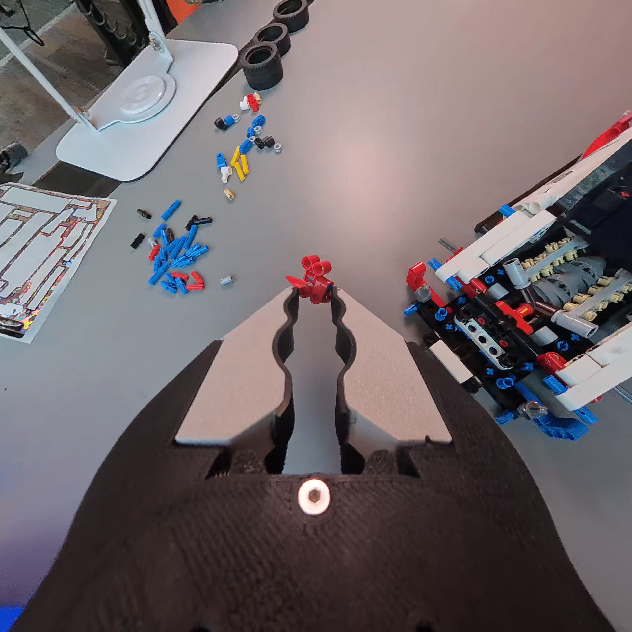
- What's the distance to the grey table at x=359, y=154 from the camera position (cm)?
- 24.1 cm
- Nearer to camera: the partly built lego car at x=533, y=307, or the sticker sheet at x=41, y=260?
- the partly built lego car
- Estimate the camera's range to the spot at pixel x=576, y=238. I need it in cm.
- 14.0 cm
